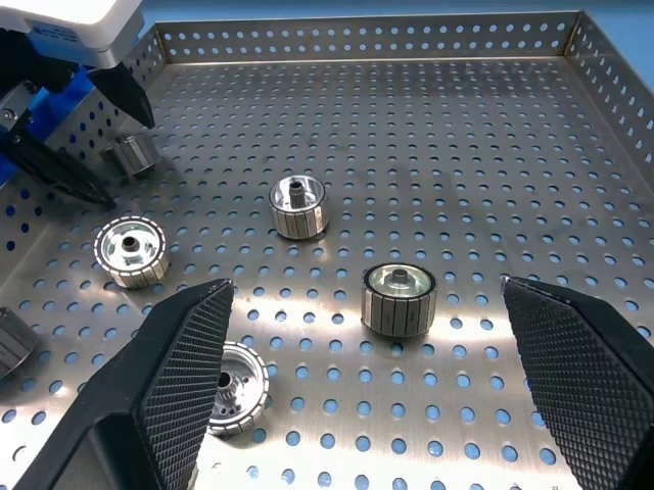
what depth is the surface at (218, 293) at
=> 9.2 centimetres.
Let me check the distance from the surface at (218, 293) to the surface at (561, 40).
=> 48.9 centimetres.
The surface at (202, 178) and the surface at (571, 266): distance?
=> 27.5 centimetres.
Camera-to-surface at (571, 266) range?
=> 25.1 centimetres.
Say whether the surface at (125, 83) sits closer to the lens than the surface at (239, 294) does.
=> No.
So is the surface at (561, 40) further from the camera than 100 centimetres, would you say?
=> No.
